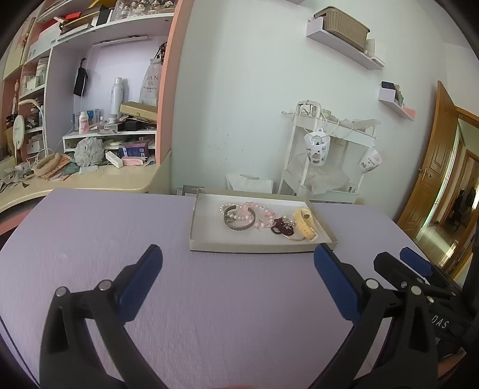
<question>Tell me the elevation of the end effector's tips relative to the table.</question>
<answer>Roughly 0.148 meters</answer>
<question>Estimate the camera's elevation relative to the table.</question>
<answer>Roughly 0.240 meters</answer>
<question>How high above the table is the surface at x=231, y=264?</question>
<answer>Roughly 0.000 meters</answer>
